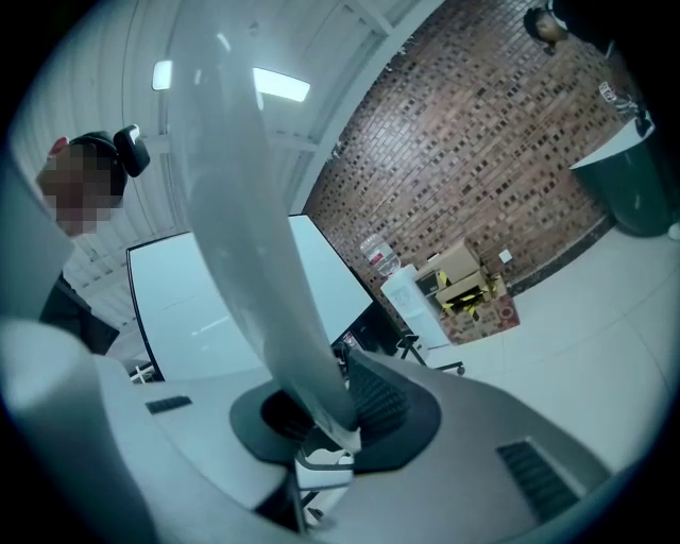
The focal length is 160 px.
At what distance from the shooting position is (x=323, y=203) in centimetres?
217.2

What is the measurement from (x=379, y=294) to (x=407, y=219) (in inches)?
41.60

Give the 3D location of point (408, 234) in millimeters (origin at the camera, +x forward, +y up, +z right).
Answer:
(1582, 363, 732)

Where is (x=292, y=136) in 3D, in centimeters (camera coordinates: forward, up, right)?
(165.7, 169.3, -58.9)

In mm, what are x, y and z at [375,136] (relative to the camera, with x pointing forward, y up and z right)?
(1364, 1380, 383)

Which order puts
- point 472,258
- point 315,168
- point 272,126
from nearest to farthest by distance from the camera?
1. point 472,258
2. point 272,126
3. point 315,168

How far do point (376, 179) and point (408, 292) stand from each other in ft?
4.01

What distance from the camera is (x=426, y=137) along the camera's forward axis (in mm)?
1088

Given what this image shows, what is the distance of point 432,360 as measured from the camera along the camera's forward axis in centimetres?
124.8

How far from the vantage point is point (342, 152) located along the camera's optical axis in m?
1.67

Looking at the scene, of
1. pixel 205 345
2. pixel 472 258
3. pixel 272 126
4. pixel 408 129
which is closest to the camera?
pixel 205 345

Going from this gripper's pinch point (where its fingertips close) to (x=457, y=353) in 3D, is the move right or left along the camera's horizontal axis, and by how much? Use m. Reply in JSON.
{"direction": "right", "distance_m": 1.027}

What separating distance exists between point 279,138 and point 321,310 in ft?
6.39

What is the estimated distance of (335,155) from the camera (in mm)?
1753

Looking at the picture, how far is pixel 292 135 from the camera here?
1.65m

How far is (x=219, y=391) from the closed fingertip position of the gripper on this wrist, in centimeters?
65.8

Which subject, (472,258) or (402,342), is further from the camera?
(402,342)

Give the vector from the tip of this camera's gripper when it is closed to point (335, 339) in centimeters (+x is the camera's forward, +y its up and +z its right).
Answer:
(71.0, -32.7, -1.2)

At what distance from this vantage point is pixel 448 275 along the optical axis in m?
1.14

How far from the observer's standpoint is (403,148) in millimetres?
1260

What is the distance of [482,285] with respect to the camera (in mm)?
917

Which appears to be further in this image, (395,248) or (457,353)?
(395,248)

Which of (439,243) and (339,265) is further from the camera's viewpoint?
(439,243)

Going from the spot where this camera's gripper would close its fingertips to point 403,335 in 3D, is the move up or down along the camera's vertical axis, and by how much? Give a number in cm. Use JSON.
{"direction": "down", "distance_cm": 46.4}

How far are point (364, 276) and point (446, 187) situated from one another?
1.44 meters

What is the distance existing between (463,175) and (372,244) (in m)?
1.05

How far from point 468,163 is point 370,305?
4.721 feet
